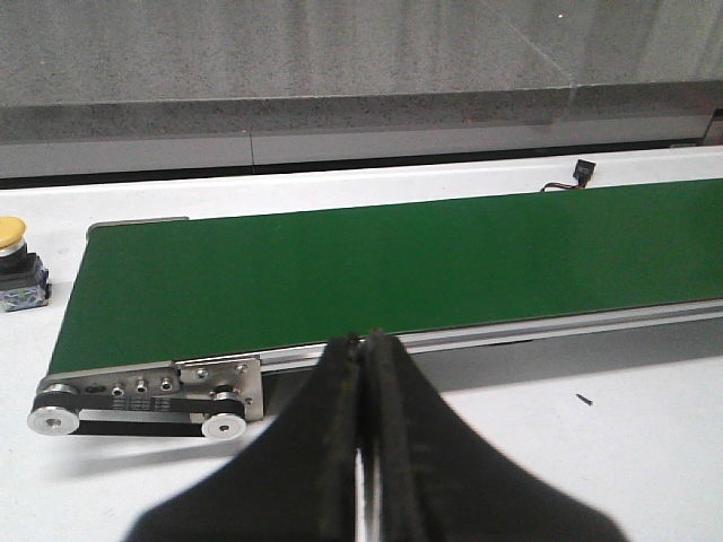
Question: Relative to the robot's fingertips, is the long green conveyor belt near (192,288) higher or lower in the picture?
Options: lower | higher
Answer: higher

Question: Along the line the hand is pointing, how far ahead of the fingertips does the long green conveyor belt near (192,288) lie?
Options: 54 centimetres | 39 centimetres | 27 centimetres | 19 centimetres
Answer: 27 centimetres

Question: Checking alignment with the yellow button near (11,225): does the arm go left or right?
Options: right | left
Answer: left

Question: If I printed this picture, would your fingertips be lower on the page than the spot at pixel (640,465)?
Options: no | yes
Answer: no

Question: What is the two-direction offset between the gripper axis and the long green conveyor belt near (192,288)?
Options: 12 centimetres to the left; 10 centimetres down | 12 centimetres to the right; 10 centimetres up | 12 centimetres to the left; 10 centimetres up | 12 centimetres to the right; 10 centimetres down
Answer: 12 centimetres to the left; 10 centimetres down

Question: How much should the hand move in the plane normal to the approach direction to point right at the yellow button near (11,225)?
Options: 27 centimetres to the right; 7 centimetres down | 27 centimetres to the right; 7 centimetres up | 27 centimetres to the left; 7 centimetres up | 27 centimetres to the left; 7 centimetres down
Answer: 27 centimetres to the left; 7 centimetres down

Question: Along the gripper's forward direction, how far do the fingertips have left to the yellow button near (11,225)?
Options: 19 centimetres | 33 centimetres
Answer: 33 centimetres

